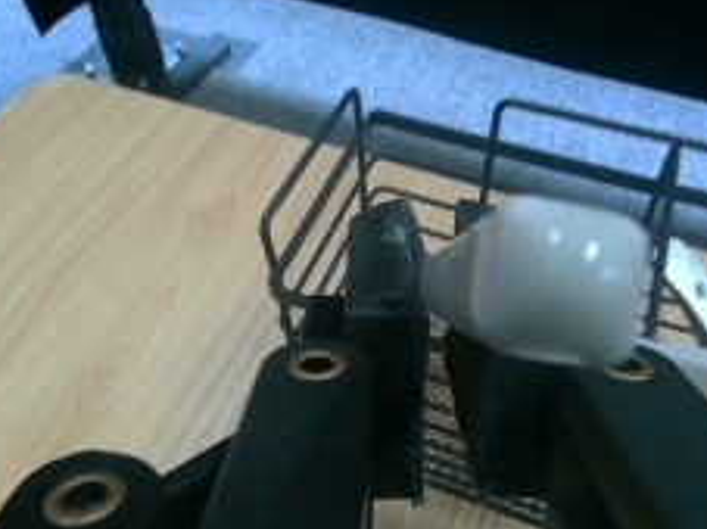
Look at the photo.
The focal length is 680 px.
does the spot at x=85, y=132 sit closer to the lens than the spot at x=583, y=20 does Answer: yes
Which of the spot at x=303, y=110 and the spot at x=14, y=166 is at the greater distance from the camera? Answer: the spot at x=303, y=110
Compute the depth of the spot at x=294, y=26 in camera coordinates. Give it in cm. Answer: approximately 157.4cm
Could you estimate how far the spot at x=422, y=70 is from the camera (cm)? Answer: approximately 146.3cm
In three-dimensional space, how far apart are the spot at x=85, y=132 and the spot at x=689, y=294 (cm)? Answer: approximately 36.3cm
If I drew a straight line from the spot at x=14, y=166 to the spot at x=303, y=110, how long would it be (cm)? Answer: approximately 101.9cm
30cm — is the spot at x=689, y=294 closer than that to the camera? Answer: yes
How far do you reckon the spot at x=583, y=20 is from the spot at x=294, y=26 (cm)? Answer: approximately 73.6cm
